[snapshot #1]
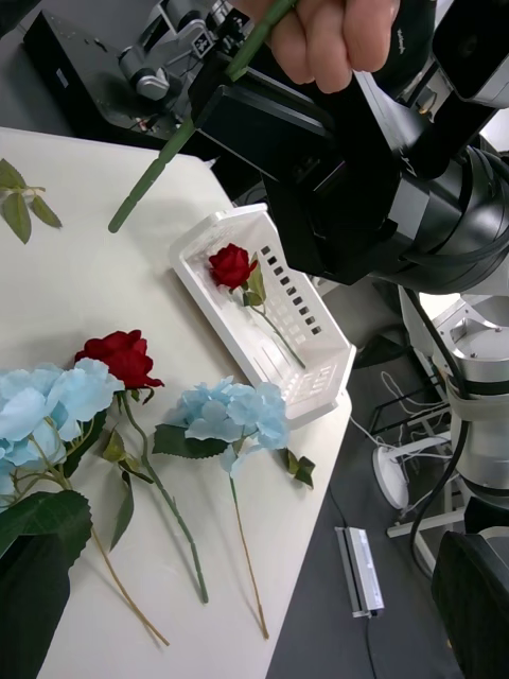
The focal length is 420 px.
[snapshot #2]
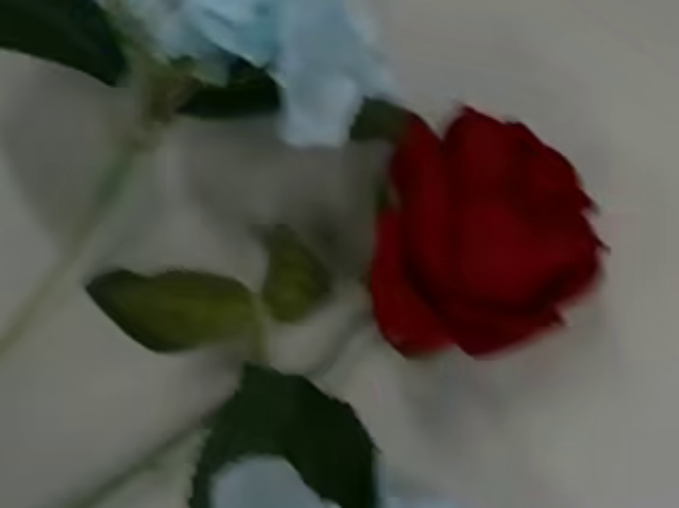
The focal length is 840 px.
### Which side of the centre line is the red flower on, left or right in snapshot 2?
Right

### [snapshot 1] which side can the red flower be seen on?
Left

